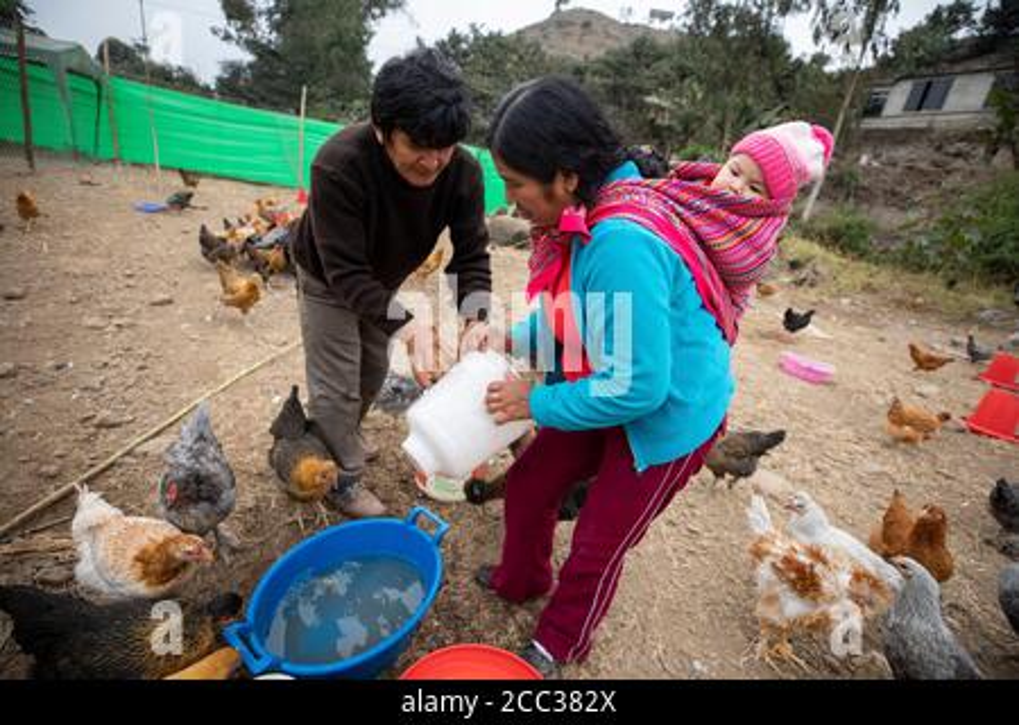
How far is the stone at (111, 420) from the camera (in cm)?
291.2
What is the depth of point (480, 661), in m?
1.433
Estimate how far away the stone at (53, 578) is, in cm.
194.9
